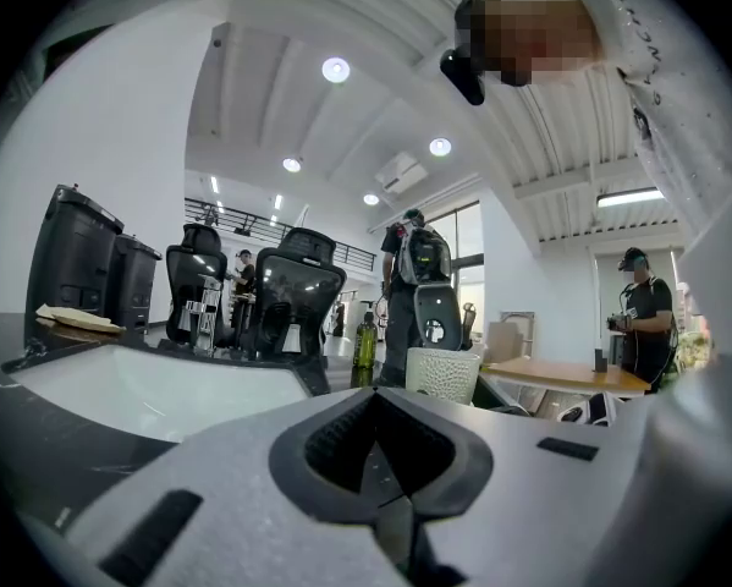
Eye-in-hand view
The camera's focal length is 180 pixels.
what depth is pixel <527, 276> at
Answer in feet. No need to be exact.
11
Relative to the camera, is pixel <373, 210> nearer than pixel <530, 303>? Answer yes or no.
no
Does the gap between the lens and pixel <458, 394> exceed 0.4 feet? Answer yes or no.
yes
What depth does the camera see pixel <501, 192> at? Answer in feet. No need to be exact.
7
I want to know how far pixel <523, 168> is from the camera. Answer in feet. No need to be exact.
5
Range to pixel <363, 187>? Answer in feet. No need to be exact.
19
